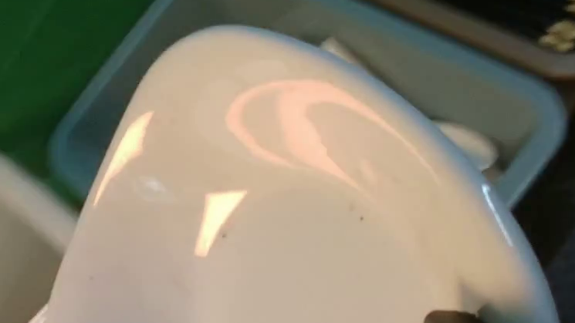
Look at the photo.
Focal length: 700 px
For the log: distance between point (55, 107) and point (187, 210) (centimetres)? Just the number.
38.3
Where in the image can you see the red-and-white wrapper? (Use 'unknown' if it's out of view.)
unknown
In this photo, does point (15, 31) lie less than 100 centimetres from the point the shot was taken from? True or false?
true
